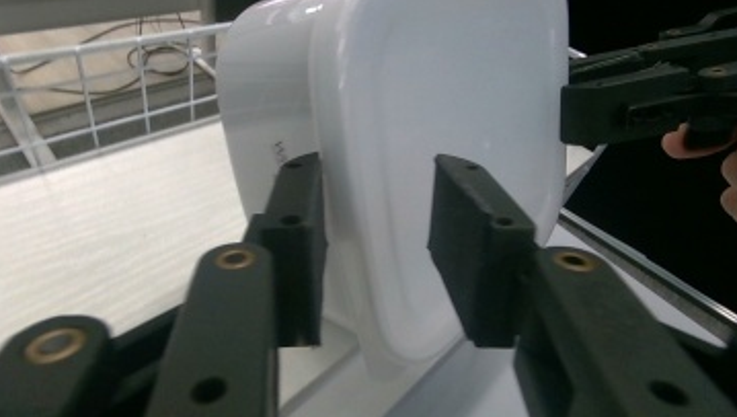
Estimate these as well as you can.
Of the spot at pixel (647,99) and the spot at pixel (335,48), which sits deeper in the scene?
the spot at pixel (647,99)

Tell me: the spot at pixel (528,74) or the spot at pixel (341,97), which is nearer the camera?
the spot at pixel (341,97)

Say the depth of the spot at pixel (105,381). (Unit: cm) Round it.
about 6 cm

Calculate the distance from the spot at pixel (407,56) to the spot at pixel (341,97). (Unit: cm) Round it.
about 3 cm

Of the two, the spot at pixel (446,370) and the spot at pixel (407,56), which is closest to the camera?
the spot at pixel (407,56)

